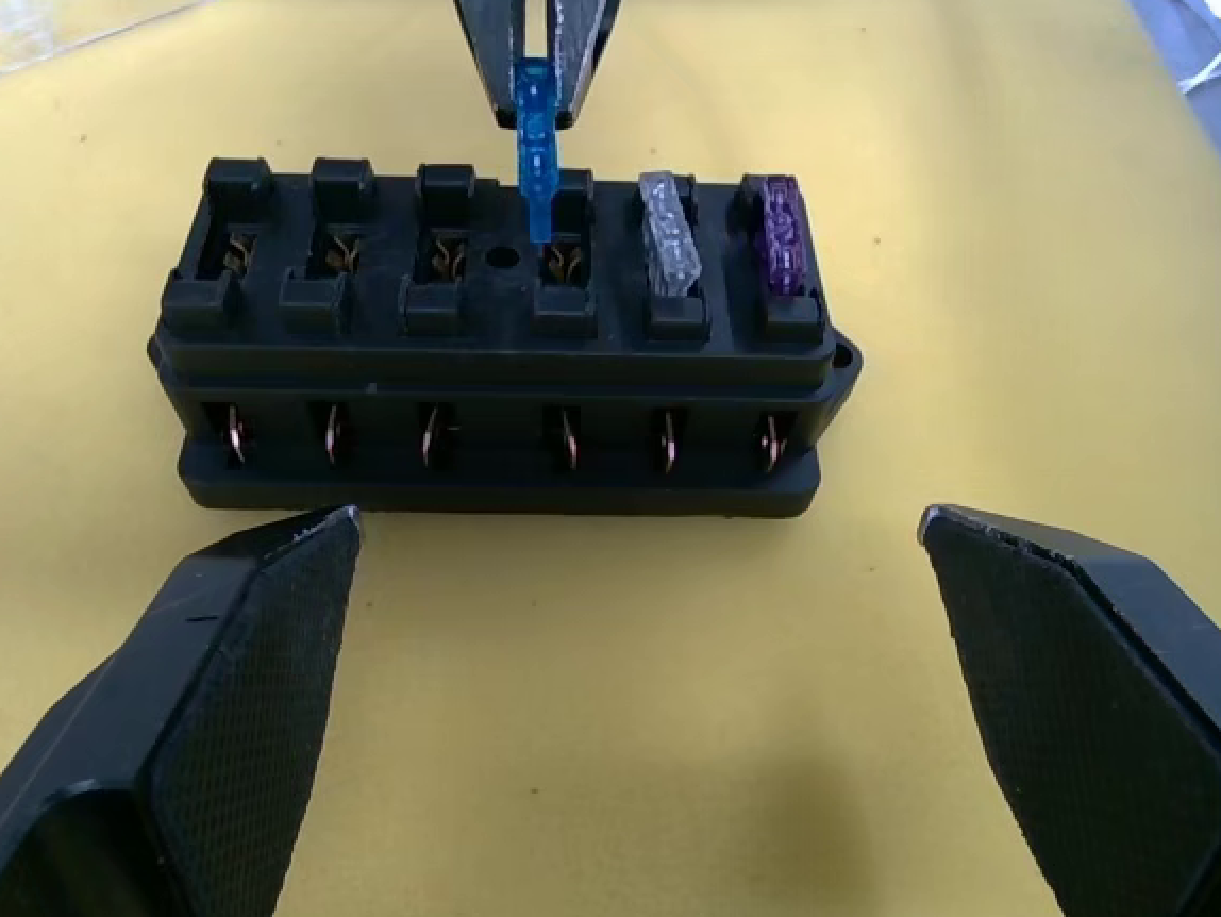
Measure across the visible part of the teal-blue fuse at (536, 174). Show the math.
Physical size ≈ 2.3 cm
Edge pixels: (534, 58), (538, 245)
Size in the image = √((538 − 534)² + (245 − 58)²) = 187 px
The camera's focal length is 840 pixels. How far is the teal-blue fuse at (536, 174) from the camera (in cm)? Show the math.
Depth = focal length × physical size / size in the image = 840 × 2.3 / 187 = 10.3 cm
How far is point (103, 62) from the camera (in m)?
0.181
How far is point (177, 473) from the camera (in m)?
0.128
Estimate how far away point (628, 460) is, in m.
0.120
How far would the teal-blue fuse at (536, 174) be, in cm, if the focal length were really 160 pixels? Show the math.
Depth = focal length × physical size / size in the image = 160 × 2.3 / 187 = 2.0 cm
